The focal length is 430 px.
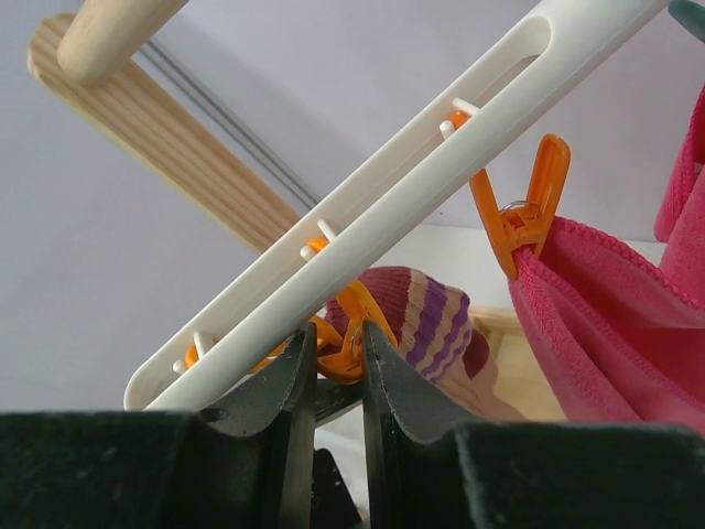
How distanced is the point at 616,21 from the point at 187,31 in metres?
0.725

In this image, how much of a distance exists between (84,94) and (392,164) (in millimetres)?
230

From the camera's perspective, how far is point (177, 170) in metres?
0.303

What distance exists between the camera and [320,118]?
0.705 metres

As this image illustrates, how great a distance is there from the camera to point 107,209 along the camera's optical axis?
2.459 feet

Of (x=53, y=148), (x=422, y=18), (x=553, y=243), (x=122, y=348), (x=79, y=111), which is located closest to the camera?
(x=553, y=243)

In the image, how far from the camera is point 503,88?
4.67 inches

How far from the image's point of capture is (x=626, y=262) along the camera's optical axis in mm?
160

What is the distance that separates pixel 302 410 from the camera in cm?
7.4

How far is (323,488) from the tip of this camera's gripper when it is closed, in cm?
11.0

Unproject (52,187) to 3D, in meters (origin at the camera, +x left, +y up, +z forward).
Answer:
(0.489, 0.131, 0.695)

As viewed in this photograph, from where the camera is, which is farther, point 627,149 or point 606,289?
point 627,149

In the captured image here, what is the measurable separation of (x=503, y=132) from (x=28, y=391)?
869 millimetres

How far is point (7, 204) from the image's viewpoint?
66.2cm

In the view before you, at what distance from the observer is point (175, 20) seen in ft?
2.197

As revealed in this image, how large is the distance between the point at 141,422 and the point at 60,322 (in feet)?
2.790

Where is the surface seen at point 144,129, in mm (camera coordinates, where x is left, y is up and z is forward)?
(139, 93, 286)

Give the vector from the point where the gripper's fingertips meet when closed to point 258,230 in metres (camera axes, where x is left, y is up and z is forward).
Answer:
(0.072, 0.050, 0.199)

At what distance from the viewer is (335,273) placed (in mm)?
128

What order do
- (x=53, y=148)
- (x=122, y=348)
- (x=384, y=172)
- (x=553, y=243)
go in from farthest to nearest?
(x=122, y=348), (x=53, y=148), (x=553, y=243), (x=384, y=172)

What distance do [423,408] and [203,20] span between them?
2.363ft

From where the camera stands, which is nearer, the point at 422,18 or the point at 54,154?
the point at 422,18

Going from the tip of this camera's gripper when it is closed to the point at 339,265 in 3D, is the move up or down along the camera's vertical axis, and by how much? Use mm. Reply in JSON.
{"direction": "up", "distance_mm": 21}

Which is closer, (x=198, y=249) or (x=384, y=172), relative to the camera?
(x=384, y=172)

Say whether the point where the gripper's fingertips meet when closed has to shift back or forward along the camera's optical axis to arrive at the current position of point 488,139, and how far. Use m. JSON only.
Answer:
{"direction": "back", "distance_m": 0.029}

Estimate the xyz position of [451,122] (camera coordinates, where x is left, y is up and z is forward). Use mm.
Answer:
(-29, 42, 126)

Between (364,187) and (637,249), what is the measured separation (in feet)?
1.861
